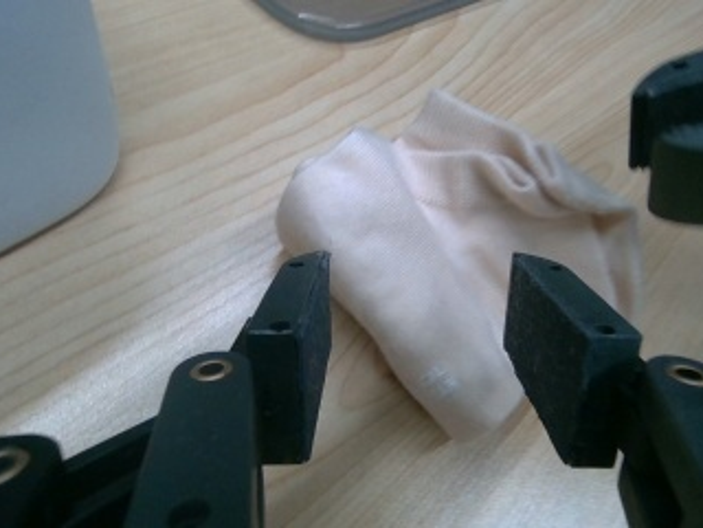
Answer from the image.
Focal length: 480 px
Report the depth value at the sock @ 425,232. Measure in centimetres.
About 11.9 centimetres.
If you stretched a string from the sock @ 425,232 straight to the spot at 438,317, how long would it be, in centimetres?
About 2.3 centimetres.
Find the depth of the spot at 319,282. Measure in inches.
About 3.4 inches.
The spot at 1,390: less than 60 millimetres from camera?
No.
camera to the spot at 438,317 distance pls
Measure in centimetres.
About 10.8 centimetres.
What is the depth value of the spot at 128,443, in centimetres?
About 6.2 centimetres.
